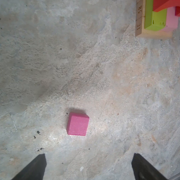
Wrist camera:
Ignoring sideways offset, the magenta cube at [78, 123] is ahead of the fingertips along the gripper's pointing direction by 6.9 cm.
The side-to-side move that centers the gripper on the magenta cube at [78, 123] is 1.6 cm to the left.
